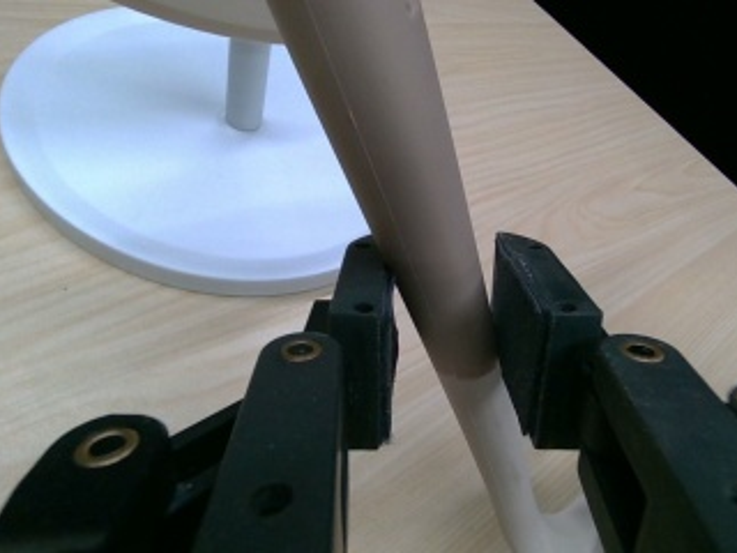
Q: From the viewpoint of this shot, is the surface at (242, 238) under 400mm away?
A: yes
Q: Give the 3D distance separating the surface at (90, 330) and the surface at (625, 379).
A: about 194mm
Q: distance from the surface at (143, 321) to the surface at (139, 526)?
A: about 166mm
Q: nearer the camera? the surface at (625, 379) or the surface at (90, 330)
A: the surface at (625, 379)
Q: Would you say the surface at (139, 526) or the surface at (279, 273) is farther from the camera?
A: the surface at (279, 273)
